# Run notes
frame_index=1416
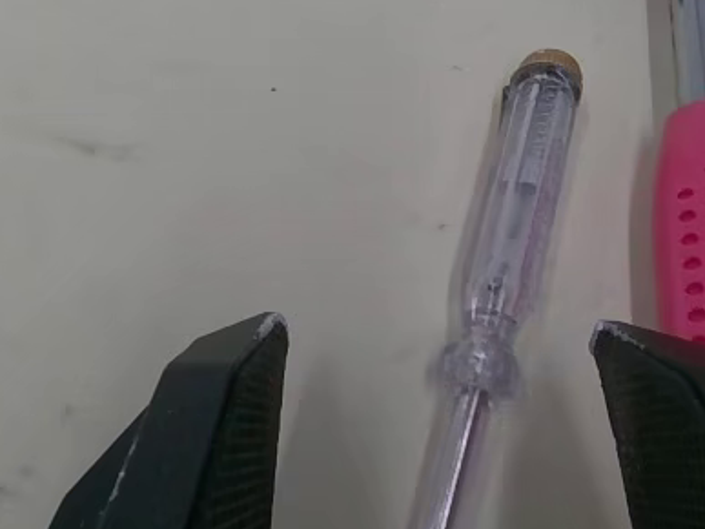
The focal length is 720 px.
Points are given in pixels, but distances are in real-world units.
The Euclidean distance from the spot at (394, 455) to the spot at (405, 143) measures 5.6 centimetres.
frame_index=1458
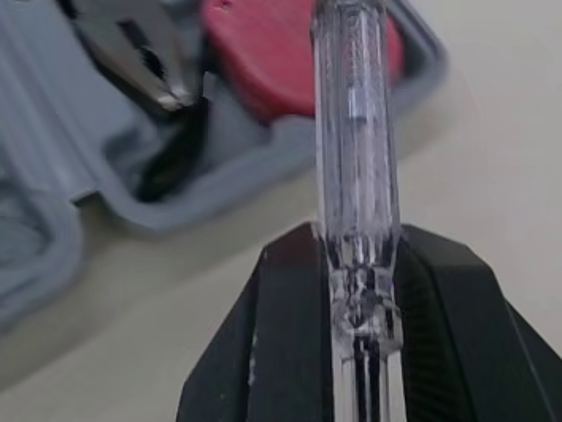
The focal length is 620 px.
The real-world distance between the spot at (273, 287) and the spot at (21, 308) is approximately 9.2 centimetres.
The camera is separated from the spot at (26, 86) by 16.9 centimetres.
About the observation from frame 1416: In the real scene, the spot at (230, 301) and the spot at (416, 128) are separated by 4.7 centimetres, point to point.
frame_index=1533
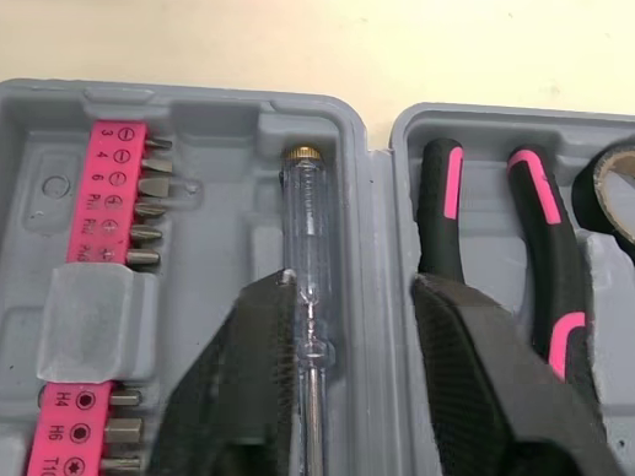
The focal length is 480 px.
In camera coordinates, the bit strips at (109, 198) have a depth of 13.8 centimetres.
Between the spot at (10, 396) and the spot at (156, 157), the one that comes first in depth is the spot at (10, 396).
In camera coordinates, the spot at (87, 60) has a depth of 16.9 centimetres.
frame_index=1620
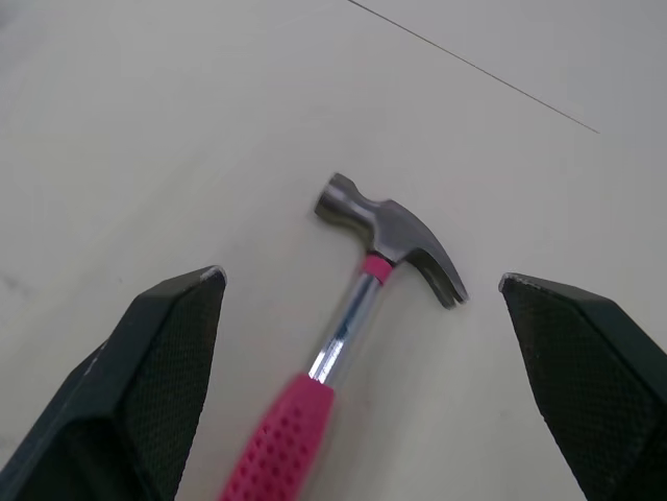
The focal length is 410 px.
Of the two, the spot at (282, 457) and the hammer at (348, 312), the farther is the hammer at (348, 312).
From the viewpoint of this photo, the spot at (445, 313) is 15.8 centimetres away.
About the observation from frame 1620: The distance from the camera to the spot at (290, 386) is 13.5 centimetres.
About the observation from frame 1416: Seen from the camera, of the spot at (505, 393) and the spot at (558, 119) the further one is the spot at (558, 119).
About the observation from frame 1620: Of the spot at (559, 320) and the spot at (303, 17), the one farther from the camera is the spot at (303, 17).
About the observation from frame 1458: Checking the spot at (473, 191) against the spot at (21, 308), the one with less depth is the spot at (21, 308).
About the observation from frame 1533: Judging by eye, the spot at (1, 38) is 16.9 centimetres from the camera.
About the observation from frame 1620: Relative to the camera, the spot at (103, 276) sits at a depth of 14.2 centimetres.
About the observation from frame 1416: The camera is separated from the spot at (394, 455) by 10.1 centimetres.
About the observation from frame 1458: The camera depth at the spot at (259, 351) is 6.7 centimetres.
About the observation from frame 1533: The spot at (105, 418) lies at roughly 11.6 centimetres from the camera.
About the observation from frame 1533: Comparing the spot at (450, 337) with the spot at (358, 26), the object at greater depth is the spot at (358, 26).
